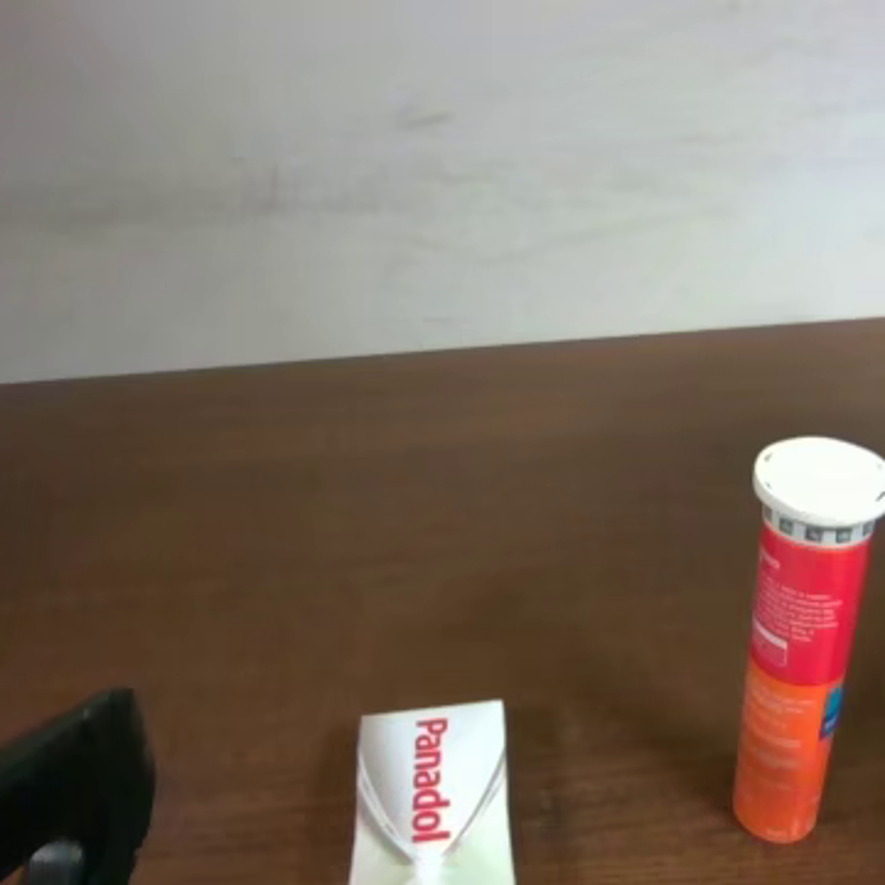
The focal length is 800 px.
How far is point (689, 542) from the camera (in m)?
0.400
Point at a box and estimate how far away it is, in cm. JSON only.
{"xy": [433, 751], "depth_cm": 26.2}
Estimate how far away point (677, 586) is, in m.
0.372
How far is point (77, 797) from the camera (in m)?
0.081
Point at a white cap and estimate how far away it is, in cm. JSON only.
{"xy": [822, 480], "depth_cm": 20.0}
